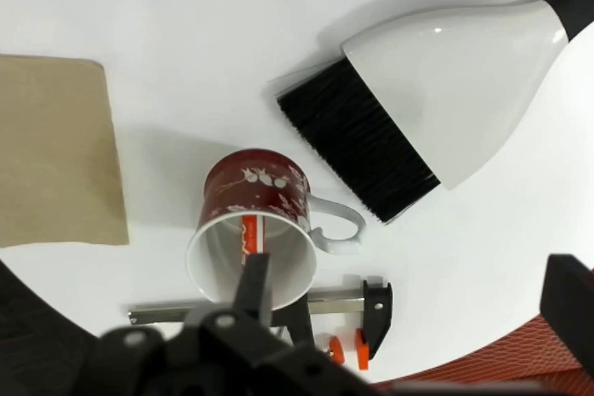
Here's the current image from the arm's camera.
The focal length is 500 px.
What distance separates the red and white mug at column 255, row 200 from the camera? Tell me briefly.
The depth of the red and white mug at column 255, row 200 is 34.9 cm.
